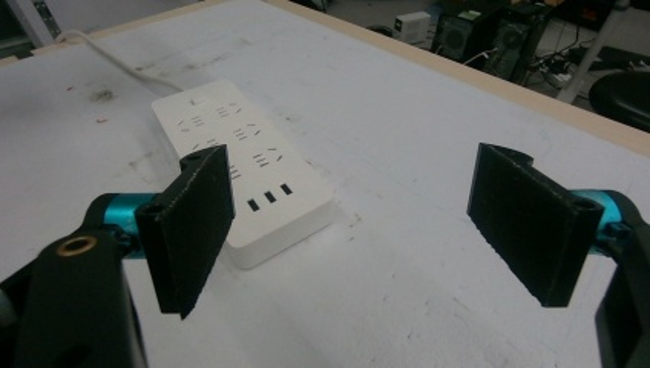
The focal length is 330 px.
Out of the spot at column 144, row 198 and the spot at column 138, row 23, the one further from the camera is the spot at column 138, row 23.
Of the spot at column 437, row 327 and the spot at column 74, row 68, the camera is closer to the spot at column 437, row 327.
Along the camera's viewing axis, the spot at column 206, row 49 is 48.9 centimetres out.
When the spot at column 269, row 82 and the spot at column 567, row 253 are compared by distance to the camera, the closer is the spot at column 567, row 253.
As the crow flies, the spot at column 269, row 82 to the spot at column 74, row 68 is 27.4 centimetres.
